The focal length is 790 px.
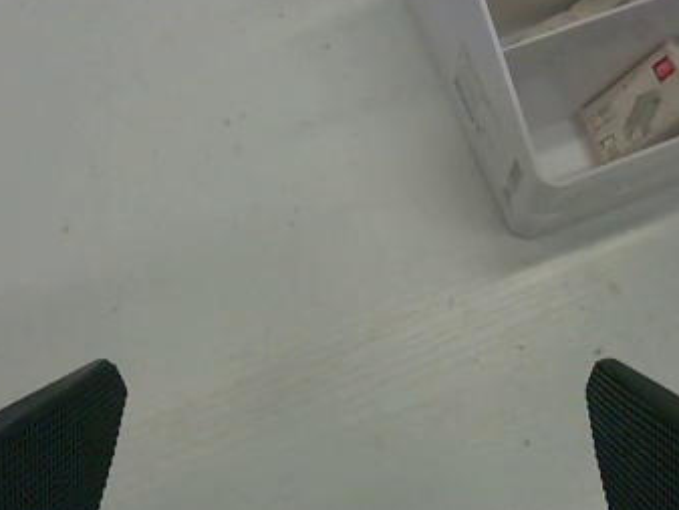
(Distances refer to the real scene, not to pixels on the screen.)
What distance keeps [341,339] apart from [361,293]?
0.022 meters

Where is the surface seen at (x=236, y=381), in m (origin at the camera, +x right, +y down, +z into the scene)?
(-0.043, 0.054, 0.336)

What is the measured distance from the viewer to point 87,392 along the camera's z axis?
0.135 metres

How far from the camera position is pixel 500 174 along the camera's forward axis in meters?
0.325

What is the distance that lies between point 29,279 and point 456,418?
197 mm

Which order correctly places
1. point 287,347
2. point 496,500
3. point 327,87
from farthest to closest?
point 327,87 → point 287,347 → point 496,500

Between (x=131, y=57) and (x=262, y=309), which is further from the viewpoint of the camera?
(x=131, y=57)

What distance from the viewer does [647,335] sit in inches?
13.05

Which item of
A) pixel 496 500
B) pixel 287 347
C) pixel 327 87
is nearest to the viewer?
pixel 496 500

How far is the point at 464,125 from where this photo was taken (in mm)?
357

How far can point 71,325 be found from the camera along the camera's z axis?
0.348 metres

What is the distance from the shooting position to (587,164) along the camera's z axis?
34.8 centimetres

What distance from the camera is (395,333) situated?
0.338m

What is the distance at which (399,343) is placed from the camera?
33.7cm

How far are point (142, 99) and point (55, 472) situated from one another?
27.9 cm

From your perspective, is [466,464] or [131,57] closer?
[466,464]

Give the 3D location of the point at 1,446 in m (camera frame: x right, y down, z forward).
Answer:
(-0.046, 0.026, 0.107)

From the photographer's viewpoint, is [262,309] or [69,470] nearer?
[69,470]

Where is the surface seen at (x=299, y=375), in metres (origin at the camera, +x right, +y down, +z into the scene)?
(-0.017, 0.052, 0.336)

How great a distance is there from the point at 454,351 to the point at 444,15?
0.457ft

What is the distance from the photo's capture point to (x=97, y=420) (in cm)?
13.8

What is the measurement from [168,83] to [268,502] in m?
0.198

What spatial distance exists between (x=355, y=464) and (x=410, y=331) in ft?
0.199
